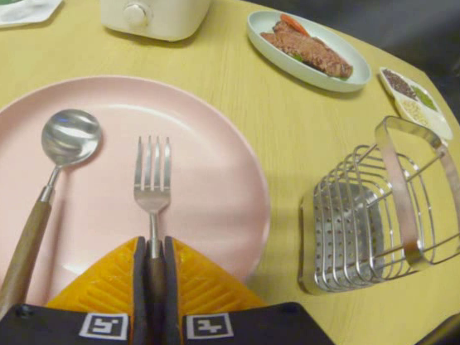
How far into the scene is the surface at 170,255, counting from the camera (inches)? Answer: About 4.8 inches.
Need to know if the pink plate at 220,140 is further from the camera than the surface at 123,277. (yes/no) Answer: yes
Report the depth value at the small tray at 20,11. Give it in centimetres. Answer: The depth is 24.1 centimetres.
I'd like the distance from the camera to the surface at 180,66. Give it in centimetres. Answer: It's roughly 27.5 centimetres from the lens.
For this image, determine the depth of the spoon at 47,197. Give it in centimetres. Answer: The camera is 13.6 centimetres from the spoon at 47,197.
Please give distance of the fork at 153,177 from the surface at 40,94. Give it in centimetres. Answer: Close to 11.9 centimetres.
